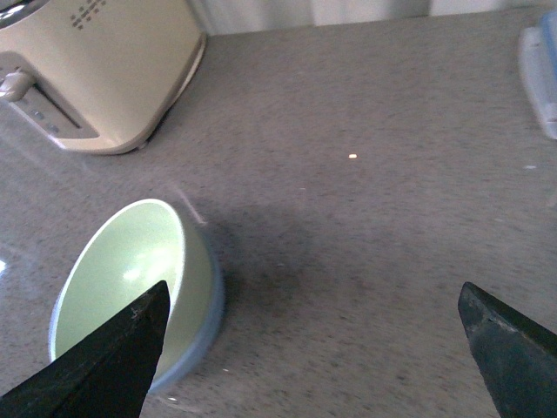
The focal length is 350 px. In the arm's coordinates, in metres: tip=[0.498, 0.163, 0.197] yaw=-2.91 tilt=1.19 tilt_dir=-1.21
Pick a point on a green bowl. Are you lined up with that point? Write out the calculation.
Green bowl: pixel (144, 247)
Going straight down, the gripper lands at: (362, 391)
Error right in the picture ≈ -0.163 m
Error up in the picture ≈ 0.109 m
Picture right, in the arm's axes = (cos(yaw), sin(yaw)) = (cos(-2.91), sin(-2.91)) = (-0.973, -0.230)
Picture up, in the arm's axes = (-sin(yaw), cos(yaw)) = (0.230, -0.973)
Move = error right × picture right + error up × picture up = -0.163 × (-0.973, -0.230) + 0.109 × (0.230, -0.973) = (0.184, -0.069) m
Target = tip + move = (0.498, 0.163) + (0.184, -0.069) = (0.682, 0.094) m
Distance to move = √(0.184² + (-0.069)²) = 0.197 m
Lined up (within 0.02 m)? 0.197 ≥ 0.02, so no
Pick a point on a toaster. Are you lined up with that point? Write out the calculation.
Toaster: pixel (93, 70)
Going straight down, the gripper lands at: (362, 391)
Error right in the picture ≈ -0.212 m
Error up in the picture ≈ 0.274 m
Picture right, in the arm's axes = (cos(yaw), sin(yaw)) = (cos(-2.91), sin(-2.91)) = (-0.973, -0.230)
Picture up, in the arm's axes = (-sin(yaw), cos(yaw)) = (0.230, -0.973)
Move = error right × picture right + error up × picture up = -0.212 × (-0.973, -0.230) + 0.274 × (0.230, -0.973) = (0.269, -0.218) m
Target = tip + move = (0.498, 0.163) + (0.269, -0.218) = (0.767, -0.055) m
Distance to move = √(0.269² + (-0.218)²) = 0.346 m
Lined up (within 0.02 m)? 0.346 ≥ 0.02, so no
